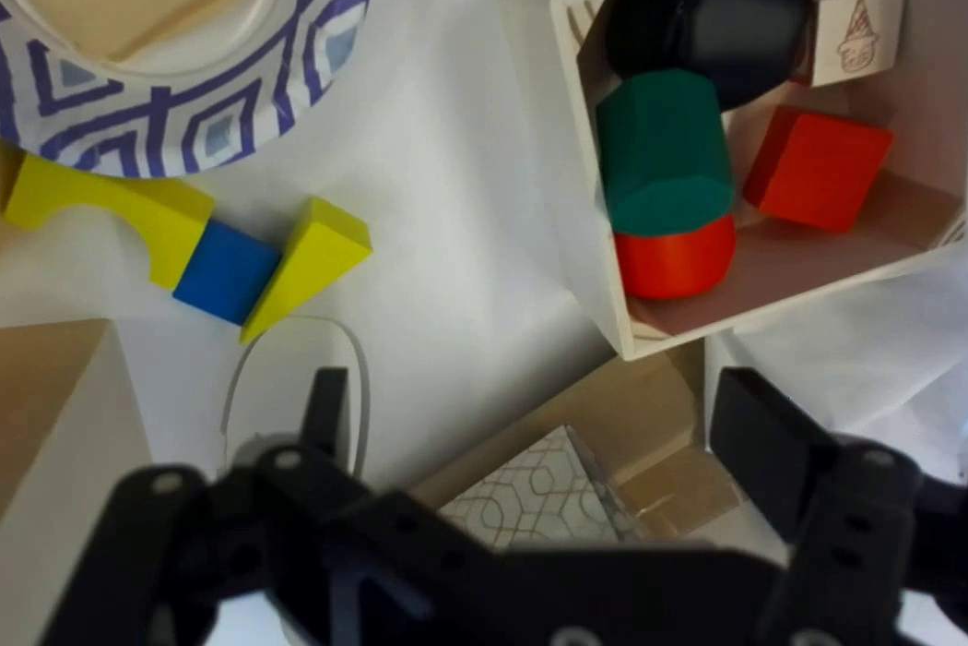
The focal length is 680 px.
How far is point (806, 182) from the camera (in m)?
0.26
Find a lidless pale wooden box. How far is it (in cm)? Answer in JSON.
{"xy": [802, 293], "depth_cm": 24.8}
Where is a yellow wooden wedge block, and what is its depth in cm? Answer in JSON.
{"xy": [313, 259], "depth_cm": 24.9}
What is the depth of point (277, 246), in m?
0.28
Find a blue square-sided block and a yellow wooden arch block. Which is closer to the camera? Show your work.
Blue square-sided block: at (228, 272), depth ≈ 25.6 cm
Yellow wooden arch block: at (152, 206), depth ≈ 23.0 cm
Depths: 23.0 < 25.6
Closer: yellow wooden arch block
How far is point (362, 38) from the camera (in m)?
0.25
